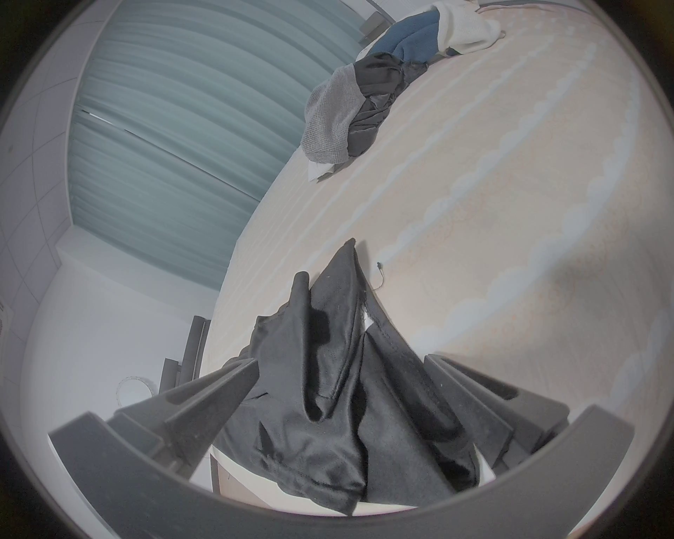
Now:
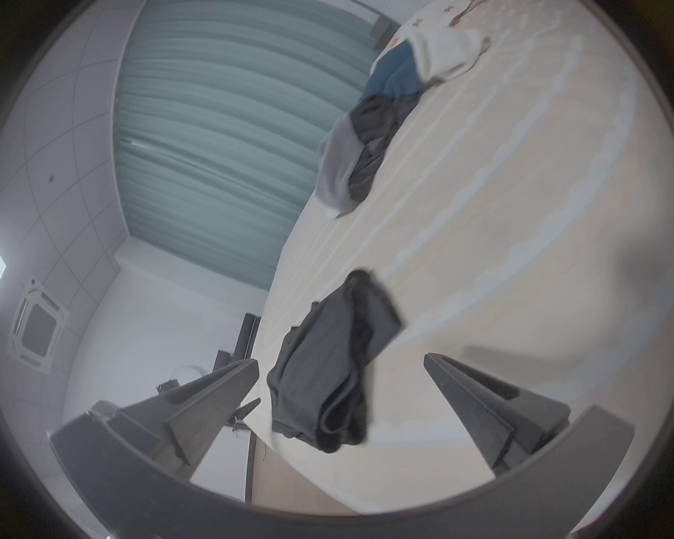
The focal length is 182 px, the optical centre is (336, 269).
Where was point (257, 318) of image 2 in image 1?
[207, 321]
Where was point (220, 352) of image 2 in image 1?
[167, 360]
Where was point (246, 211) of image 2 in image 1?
[201, 199]
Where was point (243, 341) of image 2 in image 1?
[192, 348]
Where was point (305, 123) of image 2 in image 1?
[277, 107]
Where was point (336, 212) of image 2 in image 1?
[324, 167]
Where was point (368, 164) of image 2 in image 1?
[371, 116]
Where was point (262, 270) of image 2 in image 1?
[214, 268]
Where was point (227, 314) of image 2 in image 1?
[174, 317]
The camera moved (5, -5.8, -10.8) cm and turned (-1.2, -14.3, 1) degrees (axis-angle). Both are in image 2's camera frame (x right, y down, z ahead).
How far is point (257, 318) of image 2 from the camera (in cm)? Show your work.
Match in image 1: (207, 321)
Lens distortion: too large to triangulate
Depth ≈ 254.2 cm
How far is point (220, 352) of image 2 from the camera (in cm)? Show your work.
Match in image 1: (167, 360)
Lens distortion: too large to triangulate
Depth ≈ 202.2 cm
